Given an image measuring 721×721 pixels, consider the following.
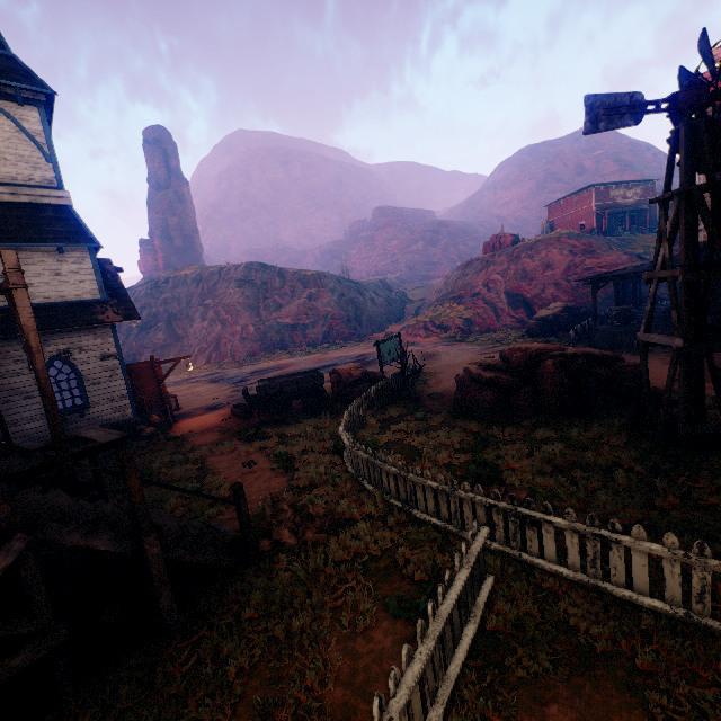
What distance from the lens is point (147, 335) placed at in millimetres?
48938

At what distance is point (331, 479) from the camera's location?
28.1 ft

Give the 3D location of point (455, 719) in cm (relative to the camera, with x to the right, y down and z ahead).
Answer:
(90, 340, 342)

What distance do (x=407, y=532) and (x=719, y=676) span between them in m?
3.98

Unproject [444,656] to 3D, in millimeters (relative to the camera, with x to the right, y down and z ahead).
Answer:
(951, 3352, 4086)

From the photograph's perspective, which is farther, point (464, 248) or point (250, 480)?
point (464, 248)

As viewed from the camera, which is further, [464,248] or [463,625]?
[464,248]

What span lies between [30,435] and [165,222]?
6642 cm

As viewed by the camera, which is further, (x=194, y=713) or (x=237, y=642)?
(x=237, y=642)

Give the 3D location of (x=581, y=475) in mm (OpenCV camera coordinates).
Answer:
(4584, 2391, 7465)

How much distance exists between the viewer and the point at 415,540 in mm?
6137

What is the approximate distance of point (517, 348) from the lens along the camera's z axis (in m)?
11.3

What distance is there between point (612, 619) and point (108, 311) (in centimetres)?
1688

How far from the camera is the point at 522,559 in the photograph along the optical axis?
17.1 ft

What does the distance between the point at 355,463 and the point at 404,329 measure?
29.7 m

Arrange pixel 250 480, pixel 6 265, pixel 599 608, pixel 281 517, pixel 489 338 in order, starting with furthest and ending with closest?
1. pixel 489 338
2. pixel 250 480
3. pixel 281 517
4. pixel 6 265
5. pixel 599 608

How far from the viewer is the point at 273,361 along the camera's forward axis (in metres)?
36.4

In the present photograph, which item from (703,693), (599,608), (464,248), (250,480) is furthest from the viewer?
(464,248)

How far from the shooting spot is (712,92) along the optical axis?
7074 mm

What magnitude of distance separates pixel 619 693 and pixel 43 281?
1813 centimetres

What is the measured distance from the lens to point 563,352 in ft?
35.8

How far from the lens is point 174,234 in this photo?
6769cm

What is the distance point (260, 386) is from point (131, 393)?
18.6 feet
